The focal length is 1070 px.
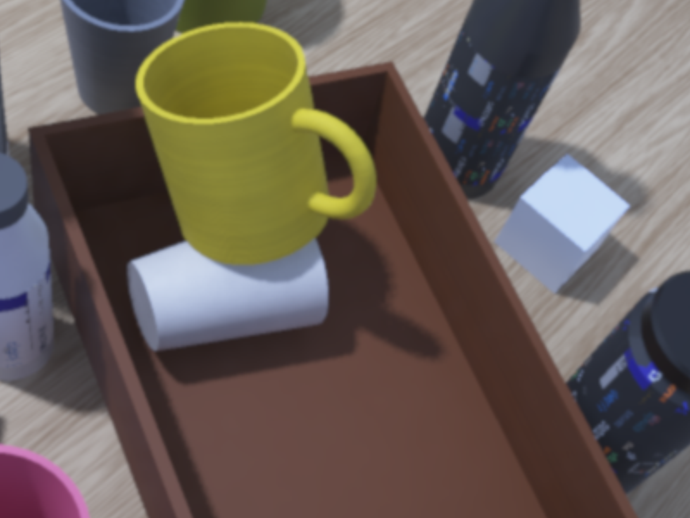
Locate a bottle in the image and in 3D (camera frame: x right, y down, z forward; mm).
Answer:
(511,49), at (86, -108, 556)

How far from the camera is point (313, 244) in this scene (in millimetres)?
543

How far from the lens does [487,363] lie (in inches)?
22.79

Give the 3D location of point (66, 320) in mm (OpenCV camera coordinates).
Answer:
(-144, 32, 567)

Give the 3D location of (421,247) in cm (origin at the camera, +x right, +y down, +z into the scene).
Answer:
(4.4, -0.6, 61.8)

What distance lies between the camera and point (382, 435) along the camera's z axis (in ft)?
1.855

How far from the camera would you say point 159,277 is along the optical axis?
524 mm

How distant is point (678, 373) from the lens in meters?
0.458

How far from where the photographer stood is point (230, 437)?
54.8 cm

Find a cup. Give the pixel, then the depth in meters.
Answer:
[225, 296], 0.529 meters

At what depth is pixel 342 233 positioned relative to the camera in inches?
24.74

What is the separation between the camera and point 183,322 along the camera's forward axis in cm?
52.6

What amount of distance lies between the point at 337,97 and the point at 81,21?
139 mm
